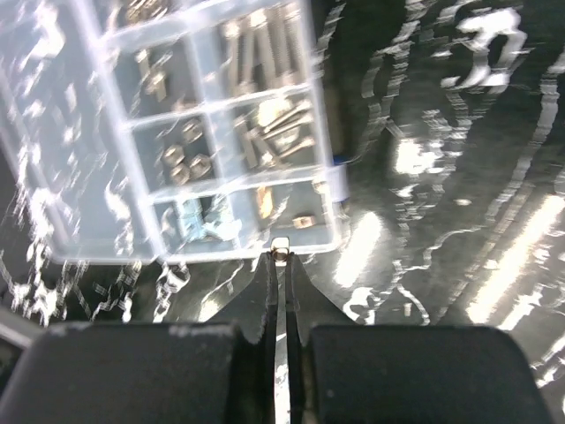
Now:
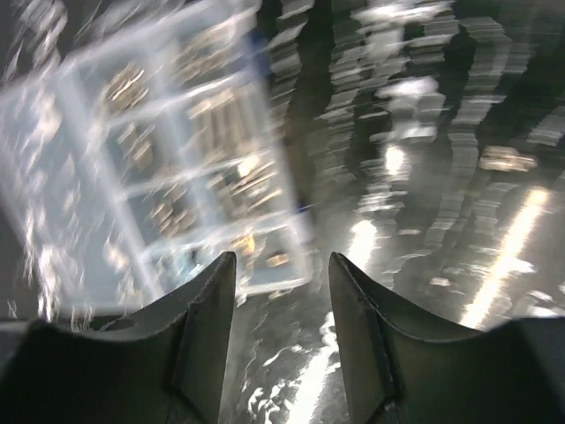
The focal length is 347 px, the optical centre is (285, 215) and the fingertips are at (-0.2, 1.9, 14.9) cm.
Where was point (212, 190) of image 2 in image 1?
[233, 134]
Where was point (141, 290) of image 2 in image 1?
[142, 245]
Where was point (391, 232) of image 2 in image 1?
[436, 201]
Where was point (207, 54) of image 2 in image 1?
out of view
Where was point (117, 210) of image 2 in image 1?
[122, 150]
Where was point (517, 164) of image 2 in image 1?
out of view
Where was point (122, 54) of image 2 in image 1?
out of view
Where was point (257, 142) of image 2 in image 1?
[294, 78]
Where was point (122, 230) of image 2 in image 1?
[125, 173]
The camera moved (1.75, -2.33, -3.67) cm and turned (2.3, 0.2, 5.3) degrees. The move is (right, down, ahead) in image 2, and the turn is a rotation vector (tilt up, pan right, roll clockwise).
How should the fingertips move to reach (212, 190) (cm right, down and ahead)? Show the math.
Same point in image 1: (233, 134)
Lens distortion: small
Without the rotation = (233, 134) rotated by (-2.3, -0.2, -5.3) degrees = (226, 154)
Shift in y = 154 - 190 = -36 px
Pixels from centre = 154 - 215 = -61 px
Depth = (focal length · move down - pixels from centre · move ahead) / shift = (347 · (-2.33) - (-61) · (-3.67)) / (-36) = (-808.51 - 223.87) / (-36) = -1032.38 / (-36) = 28.7 cm
Right of the camera = (x - centre x) · depth / focal length = (212 - 285) · 28.7 / 347 = -6.0 cm
Down from the camera = (y - centre y) · depth / focal length = (190 - 215) · 28.7 / 347 = -2.1 cm
Offset = (right, down, depth) - fingertips = (-6.0, -2.1, 28.7) - (-0.2, 1.9, 14.9) = (-5.8, -4.0, 13.8) cm
Between the fingers? no
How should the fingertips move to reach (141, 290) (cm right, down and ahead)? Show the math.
Same point in image 1: (142, 245)
Lens distortion: small
Without the rotation = (142, 245) rotated by (-2.3, -0.2, -5.3) degrees = (144, 272)
Shift in y = 272 - 290 = -18 px
Pixels from centre = 272 - 215 = 57 px
Depth = (focal length · move down - pixels from centre · move ahead) / shift = (347 · (-2.33) - 57 · (-3.67)) / (-18) = (-808.51 - (-209.19)) / (-18) = -599.32 / (-18) = 33.3 cm
Right of the camera ≈ -14.0 cm
Down from the camera ≈ 7.2 cm
Offset = (right, down, depth) - fingertips = (-14.0, 7.2, 33.3) - (-0.2, 1.9, 14.9) = (-13.8, 5.3, 18.4) cm
Between the fingers? no
